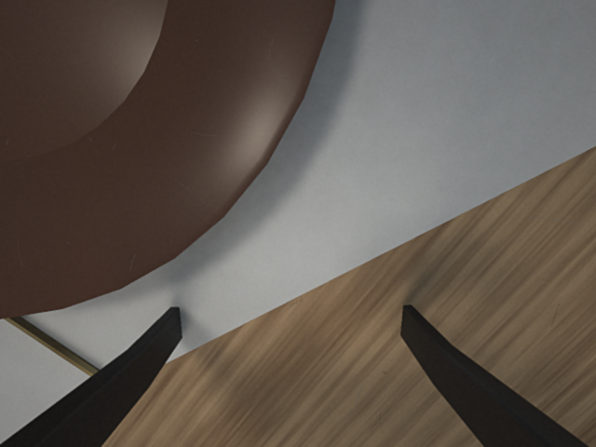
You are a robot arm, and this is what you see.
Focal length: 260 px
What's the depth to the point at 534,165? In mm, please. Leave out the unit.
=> 102
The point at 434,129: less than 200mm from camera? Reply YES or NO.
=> YES.
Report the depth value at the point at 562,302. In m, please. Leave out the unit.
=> 0.116
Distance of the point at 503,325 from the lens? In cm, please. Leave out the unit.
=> 11.8
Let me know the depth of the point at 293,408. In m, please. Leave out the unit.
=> 0.125
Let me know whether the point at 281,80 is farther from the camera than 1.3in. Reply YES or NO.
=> YES.
